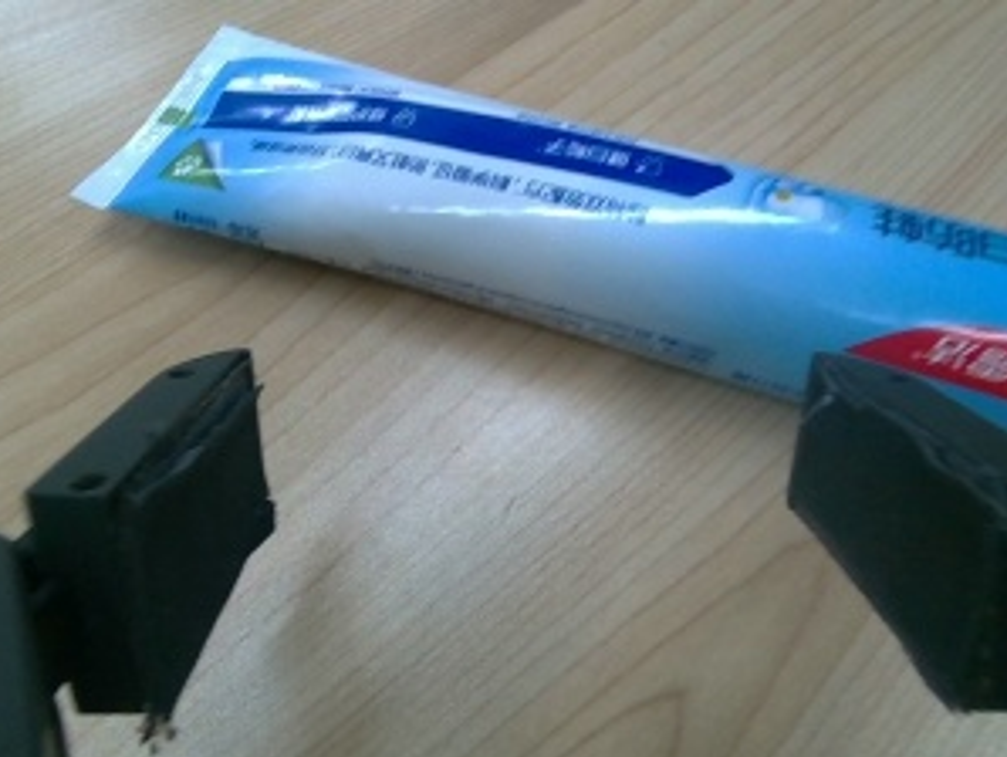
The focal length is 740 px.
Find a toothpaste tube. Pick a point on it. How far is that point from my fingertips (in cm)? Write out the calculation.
Where the fingertips would meet: pixel (548, 418), depth ≈ 11.2 cm
Toothpaste tube: pixel (701, 261), depth ≈ 12.3 cm
Forward = object depth − fingertip depth = 12.3 − 11.2 = 1.1 cm
Right of the fingertips ≈ 2.7 cm
Down from the fingertips ≈ -2.6 cm
Straight-line distance = √(forward² + right² + down²) = √(1.1² + 2.7² + (-2.6)²) = 3.9 cm
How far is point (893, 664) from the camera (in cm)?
12.5
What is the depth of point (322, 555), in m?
0.130
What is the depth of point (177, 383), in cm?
9.0
